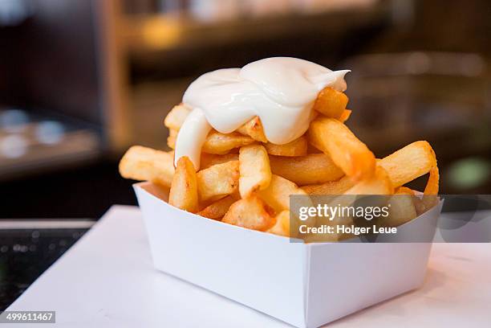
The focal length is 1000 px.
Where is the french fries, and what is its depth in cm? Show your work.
Pixel: (281, 170)
Opposite edges: (119, 170), (437, 174)
Size in the image = sqrt((437 - 119)^2 + (174 - 170)^2) = 318 px
True size: about 14.8 cm
Depth = focal length * true size / size in the image = 1000 * 14.8 / 318 = 46.5 cm
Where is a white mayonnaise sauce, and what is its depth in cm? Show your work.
Pixel: (253, 99)
Opposite edges: (180, 128), (347, 71)
Size in the image = sqrt((347 - 180)^2 + (128 - 71)^2) = 176 px
True size: about 8.2 cm
Depth = focal length * true size / size in the image = 1000 * 8.2 / 176 = 46.6 cm
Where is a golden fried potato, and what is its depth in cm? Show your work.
Pixel: (306, 169)
Opposite edges: (269, 164), (343, 173)
Size in the image = sqrt((343 - 269)^2 + (173 - 164)^2) = 75 px
True size: about 3.5 cm
Depth = focal length * true size / size in the image = 1000 * 3.5 / 75 = 46.7 cm
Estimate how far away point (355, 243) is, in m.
0.440
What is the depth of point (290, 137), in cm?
45.8
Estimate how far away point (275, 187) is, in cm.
45.6
